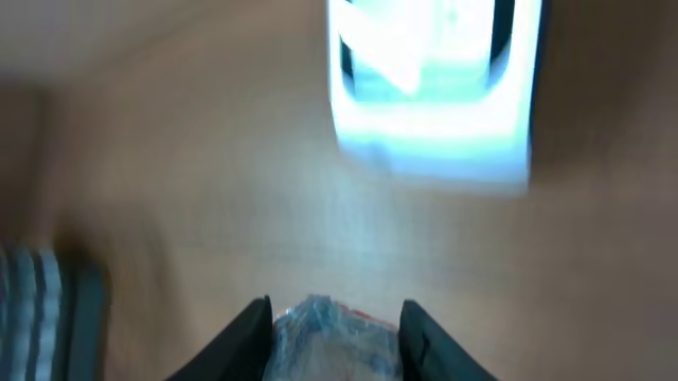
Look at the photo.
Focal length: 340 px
### Need to know the nearer one: the point at (369, 225) or the scanner located at (429, 89). Return JSON.
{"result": "scanner located at (429, 89)"}

### What is the distance between the camera and the point at (271, 279)? (Unit: metres) Return JSON.
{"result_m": 0.267}

### In three-dimensional space, how far apart are the scanner located at (429, 89) and the point at (473, 60)? (Unit: metres) Return JSON.
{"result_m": 0.019}

### Given 0.2 m, is the point at (239, 130) nearer the camera than that? Return JSON.
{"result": false}

### What's the range from the camera to the point at (473, 60)? (Unit: metres) Return JSON.
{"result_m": 0.131}

### Quick one: depth of the point at (139, 70)? (Unit: metres) Return JSON.
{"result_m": 0.451}

### Depth order question: does the point at (343, 144) come after the point at (503, 365) going away from the camera? Return JSON.
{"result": true}

